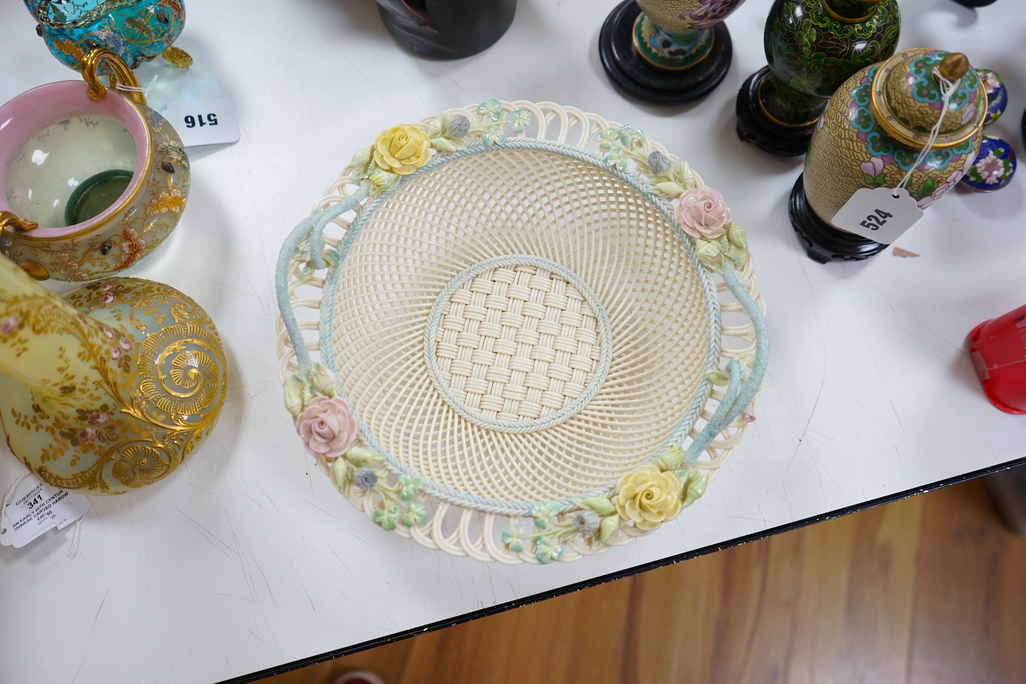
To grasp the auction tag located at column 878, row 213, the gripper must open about 3 cm.
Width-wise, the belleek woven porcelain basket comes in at 25 cm.
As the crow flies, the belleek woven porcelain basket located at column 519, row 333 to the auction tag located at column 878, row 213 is 20 cm.
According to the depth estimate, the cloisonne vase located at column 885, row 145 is 36 cm from the camera.
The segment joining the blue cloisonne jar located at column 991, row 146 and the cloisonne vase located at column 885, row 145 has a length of 17 cm.
